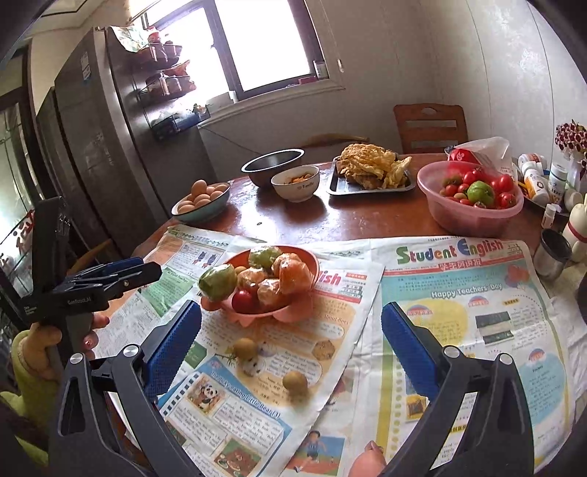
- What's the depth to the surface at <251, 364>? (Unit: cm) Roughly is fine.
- Around 23 cm
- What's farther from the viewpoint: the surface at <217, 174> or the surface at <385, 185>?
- The surface at <217, 174>
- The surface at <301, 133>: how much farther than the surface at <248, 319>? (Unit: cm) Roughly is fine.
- Around 97 cm
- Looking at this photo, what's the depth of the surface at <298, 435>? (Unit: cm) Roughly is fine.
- Around 15 cm
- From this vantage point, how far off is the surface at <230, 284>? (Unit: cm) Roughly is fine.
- Around 28 cm
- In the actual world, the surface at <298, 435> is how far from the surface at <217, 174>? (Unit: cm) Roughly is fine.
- Around 147 cm
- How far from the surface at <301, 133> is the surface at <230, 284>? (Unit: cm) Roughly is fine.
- Around 118 cm
